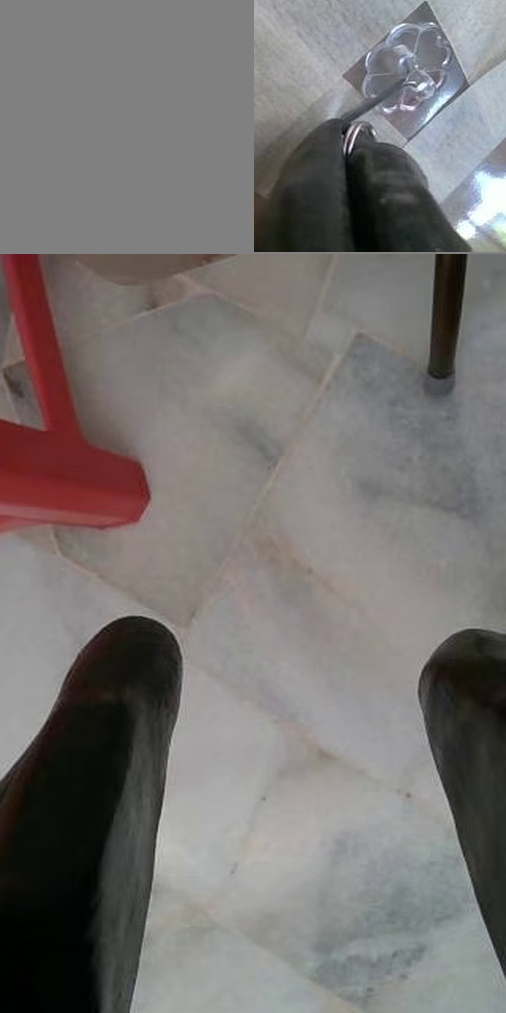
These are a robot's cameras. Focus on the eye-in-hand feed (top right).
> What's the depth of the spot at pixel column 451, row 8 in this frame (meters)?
0.120
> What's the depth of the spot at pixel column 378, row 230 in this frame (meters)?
0.067
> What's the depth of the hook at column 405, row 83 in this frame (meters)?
0.125
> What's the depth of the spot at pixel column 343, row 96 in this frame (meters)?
0.115
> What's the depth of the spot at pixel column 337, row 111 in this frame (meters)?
0.116
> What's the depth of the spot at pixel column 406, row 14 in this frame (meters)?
0.113
